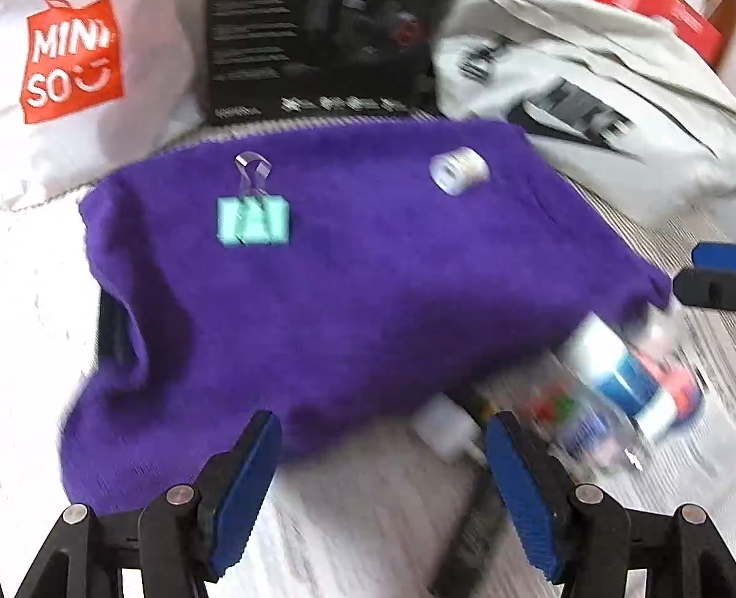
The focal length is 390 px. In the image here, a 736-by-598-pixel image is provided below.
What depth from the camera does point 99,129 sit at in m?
0.221

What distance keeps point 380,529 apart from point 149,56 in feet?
1.099

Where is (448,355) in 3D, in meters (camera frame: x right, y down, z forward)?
(0.043, 0.030, 0.200)

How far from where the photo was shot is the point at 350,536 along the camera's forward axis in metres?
0.143

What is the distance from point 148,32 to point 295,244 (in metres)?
0.199

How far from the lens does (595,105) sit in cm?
28.3

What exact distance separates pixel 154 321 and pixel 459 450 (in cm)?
16.6

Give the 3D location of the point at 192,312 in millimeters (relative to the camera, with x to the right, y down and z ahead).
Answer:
(-96, 7, 196)

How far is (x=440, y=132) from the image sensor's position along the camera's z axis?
0.305 meters

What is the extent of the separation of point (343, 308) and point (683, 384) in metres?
0.219

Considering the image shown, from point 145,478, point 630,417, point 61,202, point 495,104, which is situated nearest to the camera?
point 145,478

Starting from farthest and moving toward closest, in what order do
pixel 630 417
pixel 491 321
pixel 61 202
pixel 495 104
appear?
pixel 495 104 > pixel 61 202 > pixel 491 321 > pixel 630 417

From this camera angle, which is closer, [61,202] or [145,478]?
[145,478]

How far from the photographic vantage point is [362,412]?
0.155 metres

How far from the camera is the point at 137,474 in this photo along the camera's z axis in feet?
0.386

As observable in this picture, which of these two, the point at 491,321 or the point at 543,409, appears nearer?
the point at 543,409

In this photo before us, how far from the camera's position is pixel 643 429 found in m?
0.161

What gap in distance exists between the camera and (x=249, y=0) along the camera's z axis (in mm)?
238

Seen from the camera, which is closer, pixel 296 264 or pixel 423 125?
pixel 296 264

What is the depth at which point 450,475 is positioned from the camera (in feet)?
0.541

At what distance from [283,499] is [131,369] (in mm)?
88

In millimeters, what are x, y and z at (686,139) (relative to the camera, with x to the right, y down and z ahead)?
(297, -157, 249)

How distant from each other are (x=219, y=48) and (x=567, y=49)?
1.071 feet
